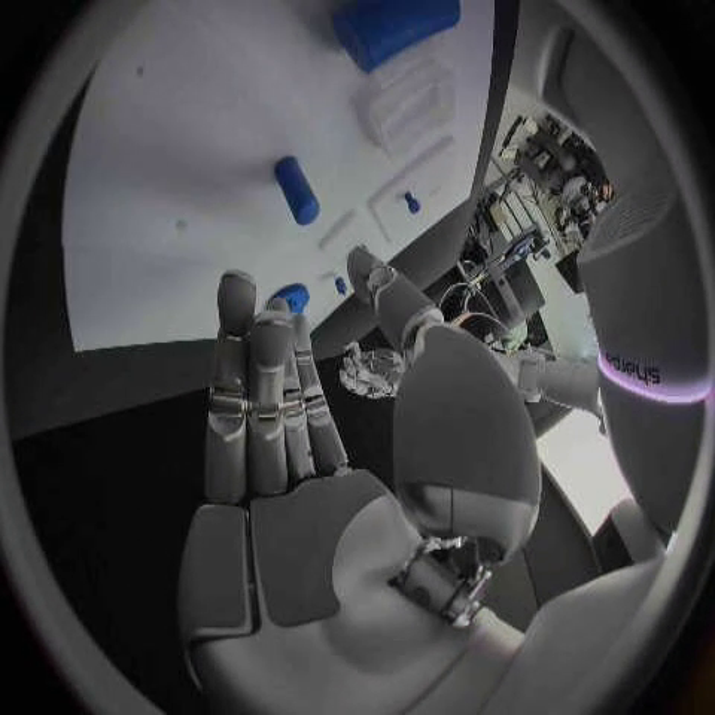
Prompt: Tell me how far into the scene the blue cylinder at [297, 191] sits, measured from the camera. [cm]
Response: 9.3 cm

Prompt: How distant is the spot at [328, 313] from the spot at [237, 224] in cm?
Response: 27.3 cm

